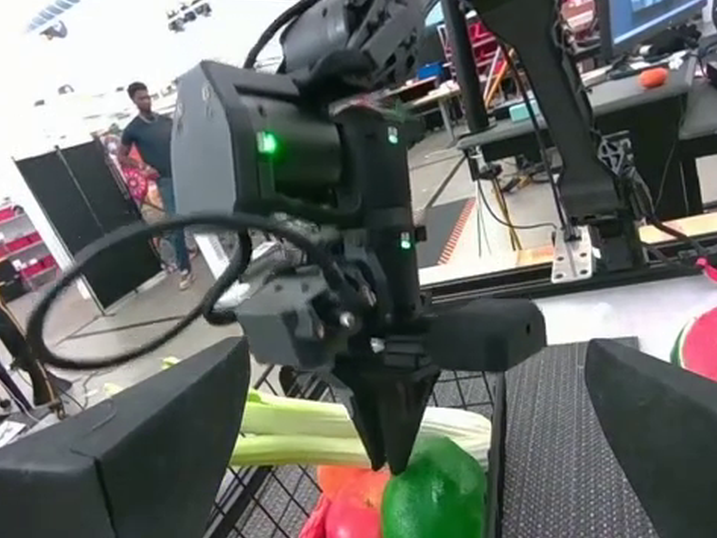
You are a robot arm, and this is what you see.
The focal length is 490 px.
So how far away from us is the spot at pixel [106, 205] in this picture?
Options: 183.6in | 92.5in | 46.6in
183.6in
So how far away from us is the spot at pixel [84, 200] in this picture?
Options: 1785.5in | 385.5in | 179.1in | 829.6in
179.1in
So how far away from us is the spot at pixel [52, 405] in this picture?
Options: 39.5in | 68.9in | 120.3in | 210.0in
120.3in
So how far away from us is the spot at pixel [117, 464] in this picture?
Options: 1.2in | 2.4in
2.4in
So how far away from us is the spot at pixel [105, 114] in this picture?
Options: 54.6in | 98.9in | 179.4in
179.4in
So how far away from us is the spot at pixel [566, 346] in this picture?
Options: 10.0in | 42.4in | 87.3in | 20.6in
20.6in
